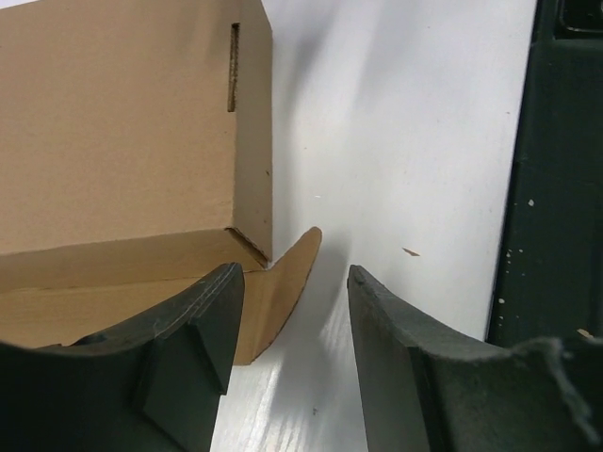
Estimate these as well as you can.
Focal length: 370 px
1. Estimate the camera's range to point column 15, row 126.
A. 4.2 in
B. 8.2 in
B
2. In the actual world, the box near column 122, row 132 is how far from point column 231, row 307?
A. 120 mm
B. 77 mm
A
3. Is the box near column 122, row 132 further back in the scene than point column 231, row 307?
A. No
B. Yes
B
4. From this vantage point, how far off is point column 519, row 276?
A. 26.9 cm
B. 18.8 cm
B
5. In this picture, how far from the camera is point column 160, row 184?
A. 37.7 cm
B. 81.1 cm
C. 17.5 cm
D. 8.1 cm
C
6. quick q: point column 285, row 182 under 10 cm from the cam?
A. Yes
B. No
B
